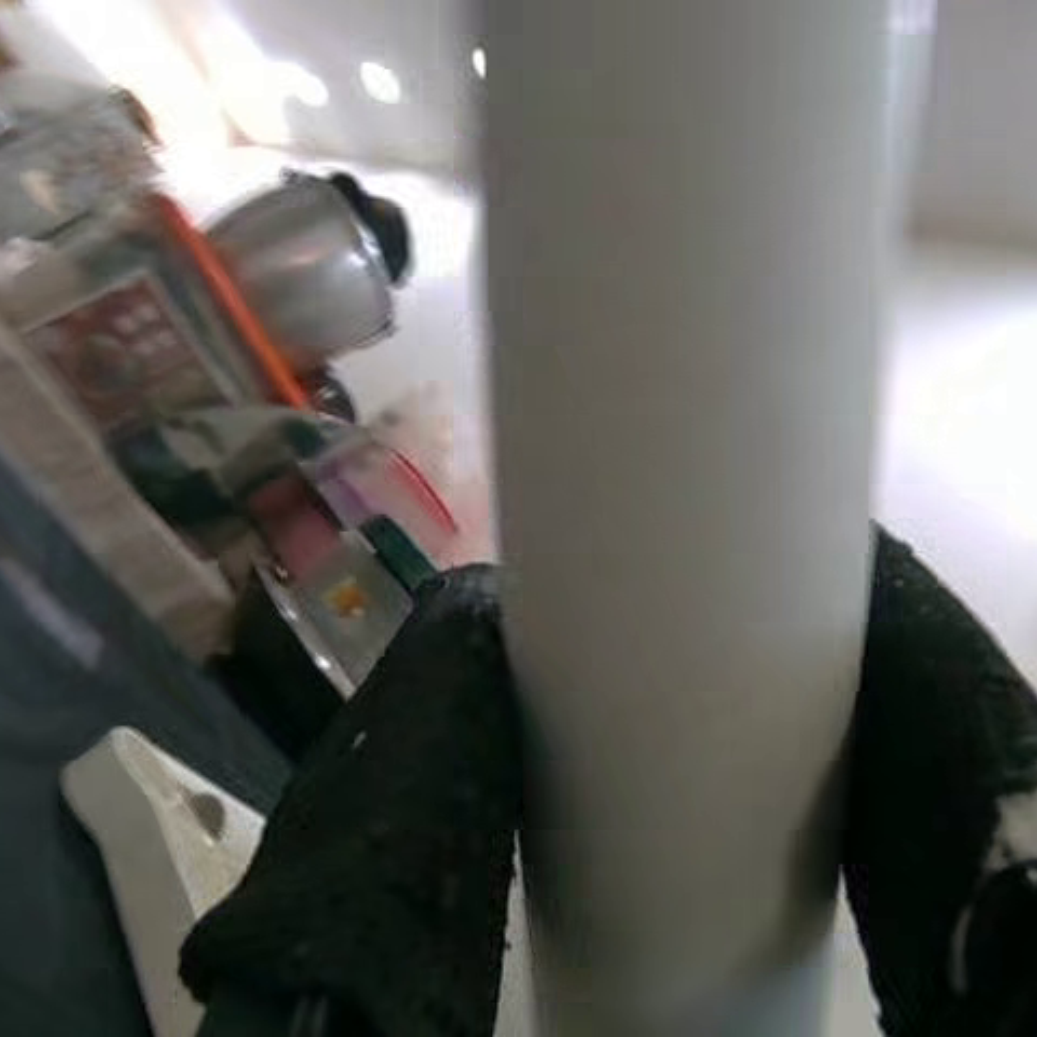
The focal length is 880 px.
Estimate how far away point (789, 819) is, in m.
0.072
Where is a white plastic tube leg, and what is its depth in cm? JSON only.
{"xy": [685, 189], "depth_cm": 5.8}
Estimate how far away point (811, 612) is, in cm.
6.6
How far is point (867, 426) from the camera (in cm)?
6.6
